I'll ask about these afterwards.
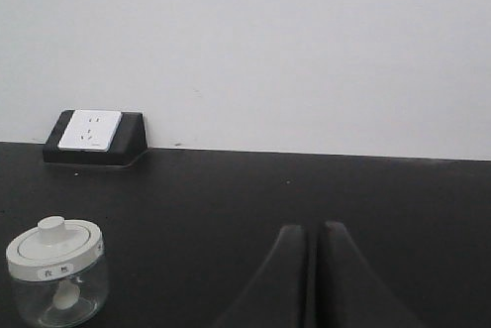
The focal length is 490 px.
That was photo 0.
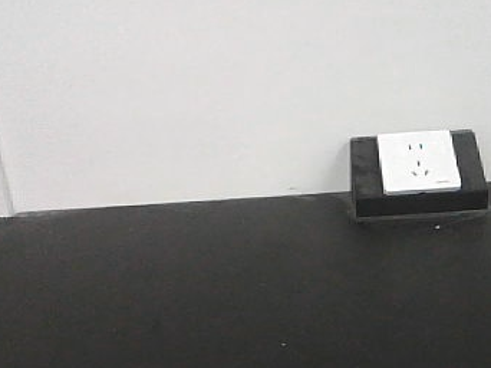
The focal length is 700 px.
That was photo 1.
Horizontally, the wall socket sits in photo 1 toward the right.
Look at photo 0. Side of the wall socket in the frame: left.
